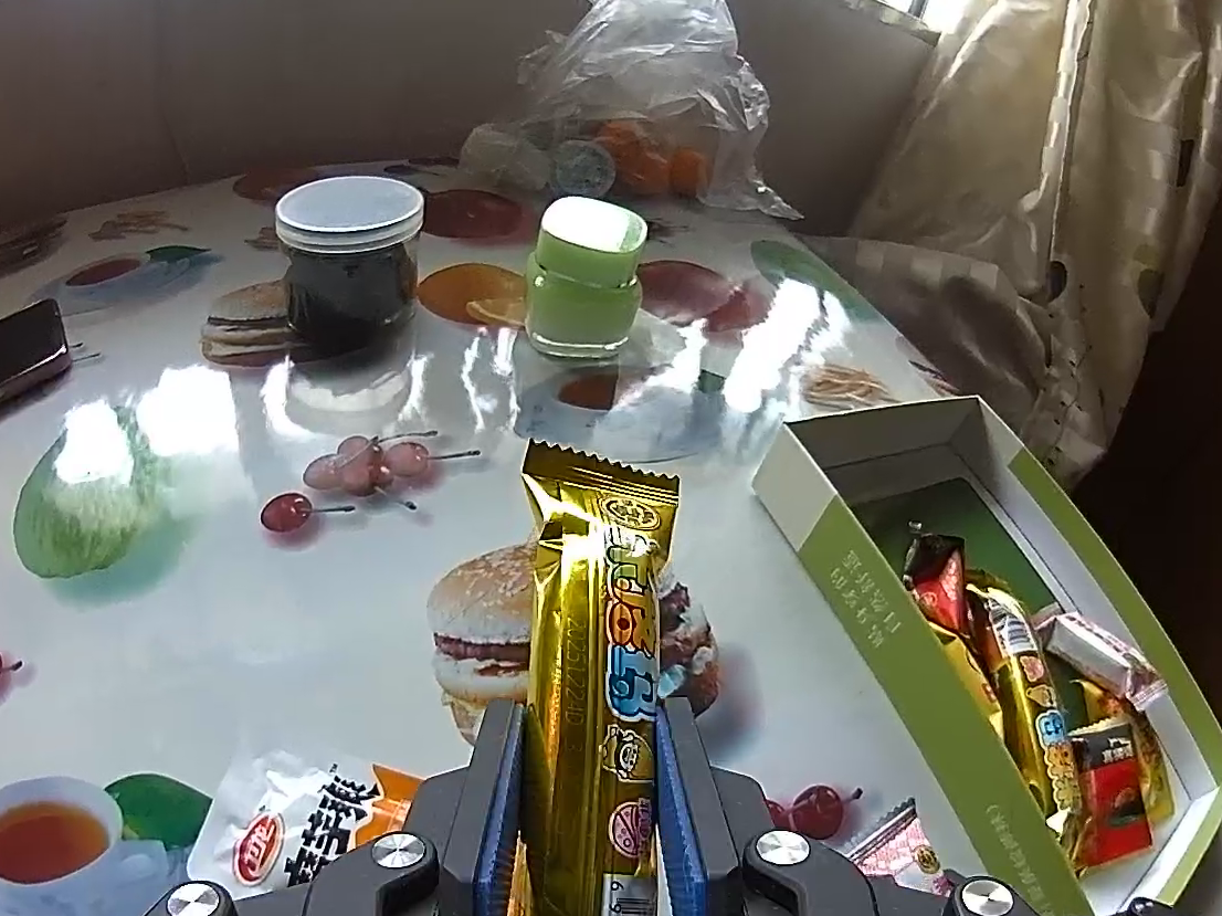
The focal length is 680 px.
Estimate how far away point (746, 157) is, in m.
0.41
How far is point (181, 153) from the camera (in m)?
0.39
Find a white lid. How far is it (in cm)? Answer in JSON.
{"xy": [343, 211], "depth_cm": 26.3}
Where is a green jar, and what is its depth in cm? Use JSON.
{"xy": [582, 302], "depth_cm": 28.9}
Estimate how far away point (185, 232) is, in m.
0.34
